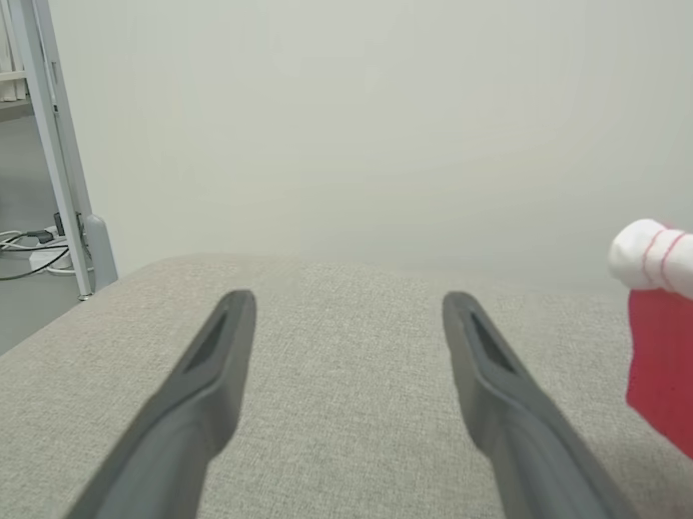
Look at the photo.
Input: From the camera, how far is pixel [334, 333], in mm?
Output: Looks like 358 millimeters.
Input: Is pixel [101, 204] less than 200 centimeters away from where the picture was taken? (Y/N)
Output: Y
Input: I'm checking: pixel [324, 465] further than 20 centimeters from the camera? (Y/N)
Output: Y
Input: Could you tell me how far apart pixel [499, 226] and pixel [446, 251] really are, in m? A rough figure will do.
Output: It comes to 0.09 meters.
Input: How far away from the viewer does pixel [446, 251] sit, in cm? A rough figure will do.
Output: Approximately 75 centimeters.
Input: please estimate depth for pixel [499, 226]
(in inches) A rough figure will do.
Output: Somewhere near 28 inches.
